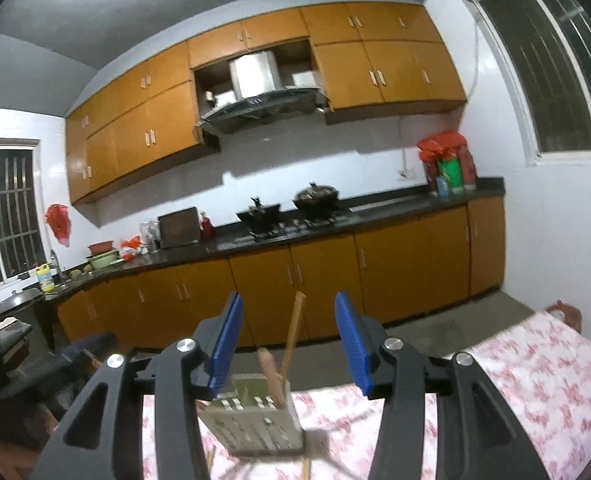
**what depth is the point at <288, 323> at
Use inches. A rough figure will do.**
60in

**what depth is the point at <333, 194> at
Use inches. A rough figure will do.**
62in

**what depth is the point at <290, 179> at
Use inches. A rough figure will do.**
75in

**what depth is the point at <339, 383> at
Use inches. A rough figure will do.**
45in

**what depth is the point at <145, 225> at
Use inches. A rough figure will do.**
76in

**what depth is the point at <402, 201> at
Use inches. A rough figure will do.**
69in

